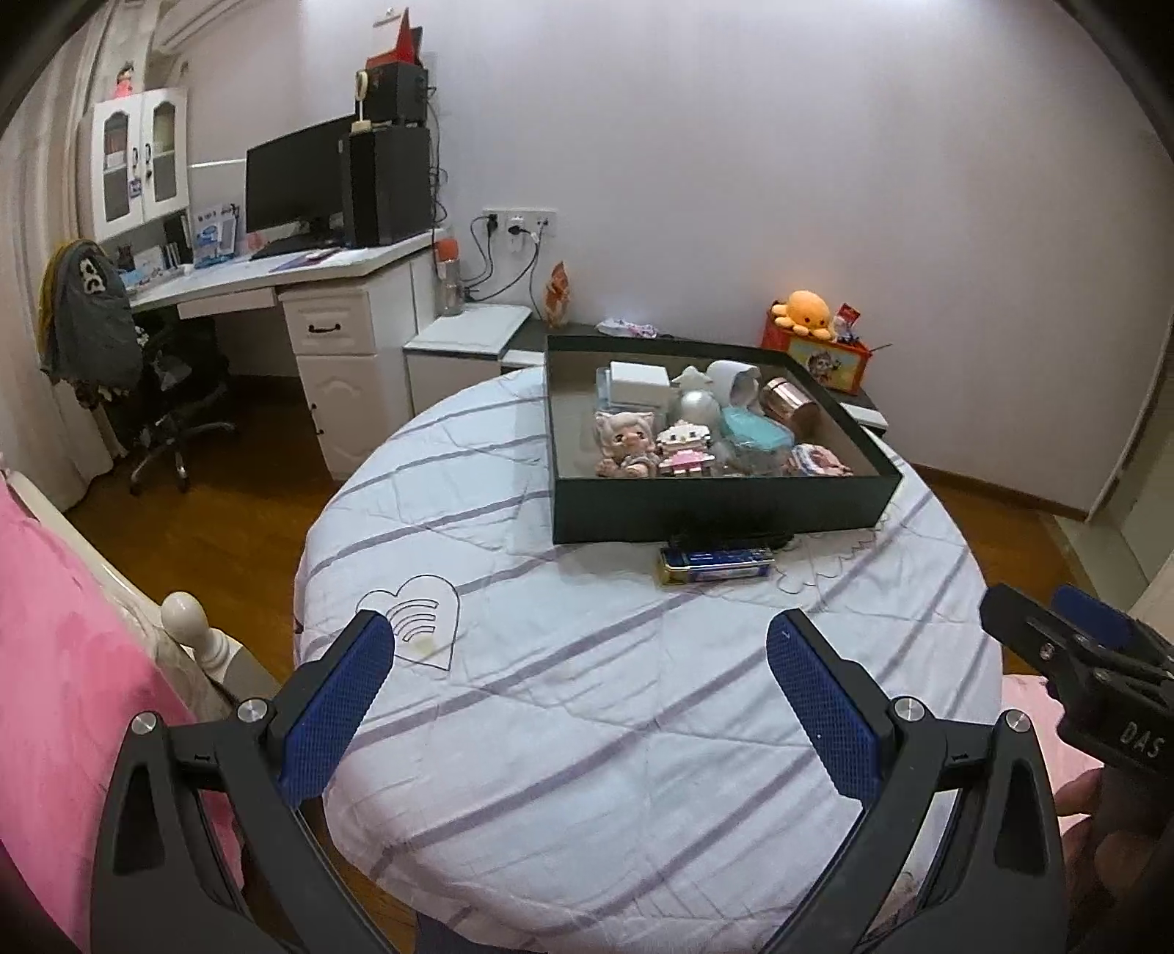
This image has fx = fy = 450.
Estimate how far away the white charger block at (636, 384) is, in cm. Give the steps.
True size ~ 5.2 cm
Opposite edges: (610, 382), (671, 387)
Apparent size = sqrt((671 - 610)**2 + (387 - 382)**2) = 61 px
Distance from the camera = focal length * true size / apparent size = 450 * 5.2 / 61 = 38.4 cm
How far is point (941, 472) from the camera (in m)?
1.580
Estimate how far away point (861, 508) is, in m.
0.311
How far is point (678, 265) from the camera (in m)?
1.324
